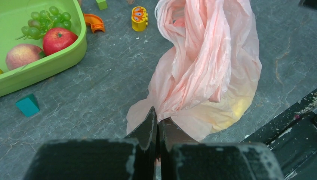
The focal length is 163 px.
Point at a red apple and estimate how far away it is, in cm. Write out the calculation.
Position in the image: (59, 39)
Edges: (42, 45), (71, 32)
Apparent size = sqrt((71 - 42)^2 + (45 - 32)^2) = 32 px
Physical size: about 6.2 cm
Distance from the camera = focal length * physical size / apparent size = 163 * 6.2 / 32 = 31.6 cm
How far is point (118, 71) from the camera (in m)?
0.391
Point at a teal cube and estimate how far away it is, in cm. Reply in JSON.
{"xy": [28, 105], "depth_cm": 32.5}
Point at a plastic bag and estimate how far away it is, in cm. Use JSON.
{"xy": [202, 75], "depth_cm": 11.6}
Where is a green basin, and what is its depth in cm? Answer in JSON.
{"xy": [56, 64], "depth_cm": 32.3}
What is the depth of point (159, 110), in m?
0.114
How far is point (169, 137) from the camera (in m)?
0.081
